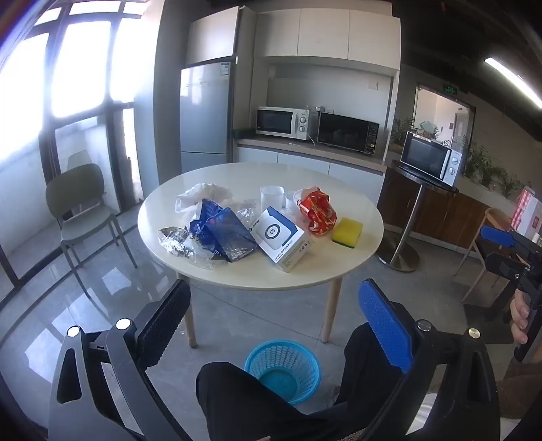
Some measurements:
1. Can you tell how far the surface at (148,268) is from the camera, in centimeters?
127.3
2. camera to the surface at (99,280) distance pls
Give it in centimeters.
108.2
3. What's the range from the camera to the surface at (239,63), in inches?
48.2
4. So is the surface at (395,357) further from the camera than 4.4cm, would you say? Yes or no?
Yes
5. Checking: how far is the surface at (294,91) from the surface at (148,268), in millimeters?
1912
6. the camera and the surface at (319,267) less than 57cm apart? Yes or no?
Yes
